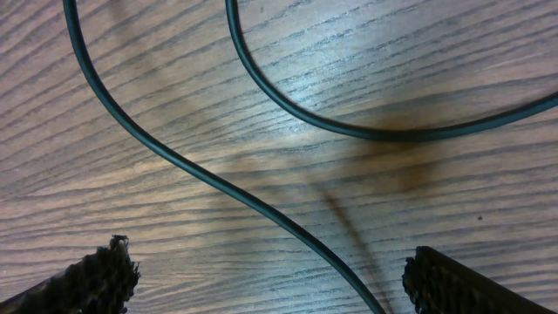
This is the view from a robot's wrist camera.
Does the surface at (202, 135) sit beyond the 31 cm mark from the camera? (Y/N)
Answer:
N
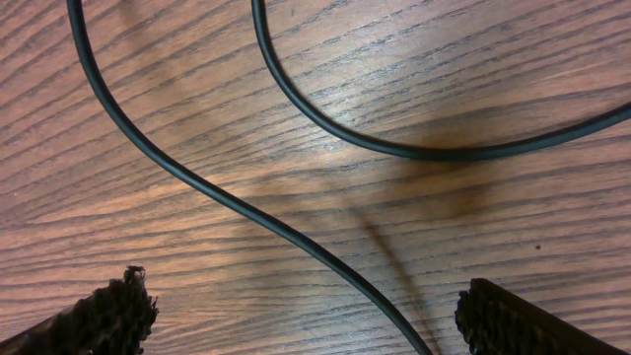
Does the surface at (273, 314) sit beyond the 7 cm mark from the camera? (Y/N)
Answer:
Y
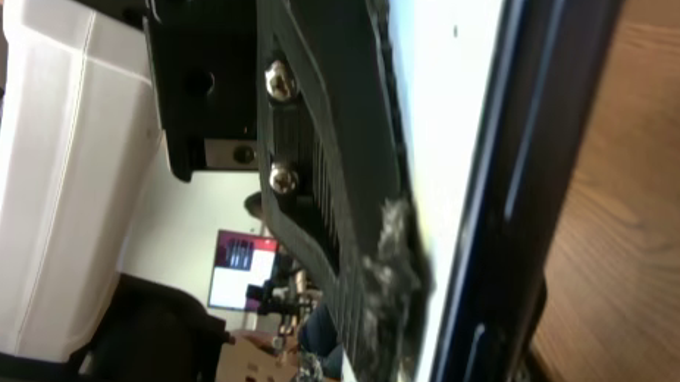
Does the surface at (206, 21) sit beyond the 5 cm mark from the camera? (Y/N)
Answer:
Y
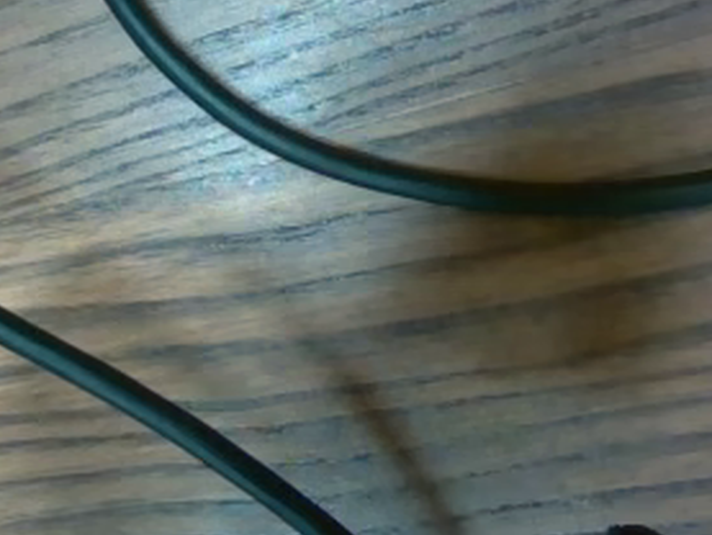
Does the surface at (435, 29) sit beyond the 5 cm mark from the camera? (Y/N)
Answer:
Y
